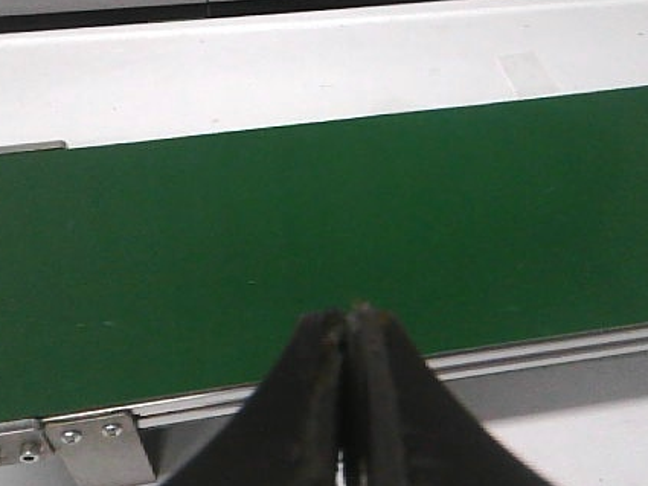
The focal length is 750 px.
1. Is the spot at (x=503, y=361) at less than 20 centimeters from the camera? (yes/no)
no
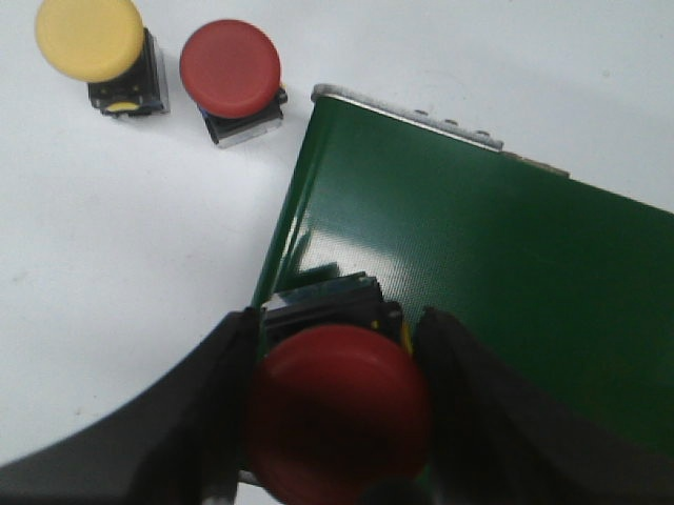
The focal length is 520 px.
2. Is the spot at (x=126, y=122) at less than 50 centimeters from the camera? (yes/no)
yes
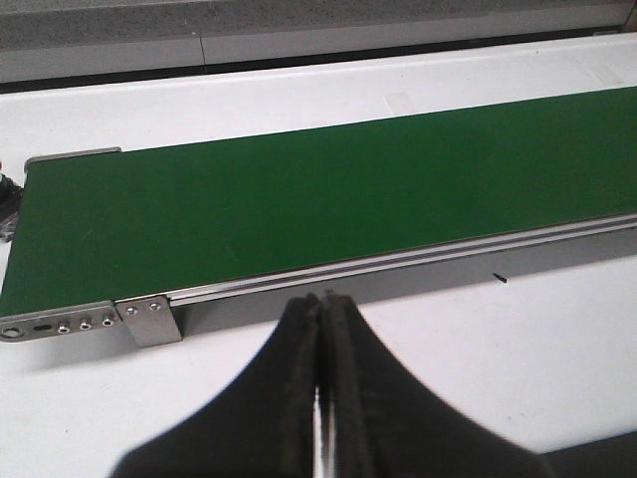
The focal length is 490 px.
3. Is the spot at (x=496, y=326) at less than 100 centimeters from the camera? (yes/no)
yes
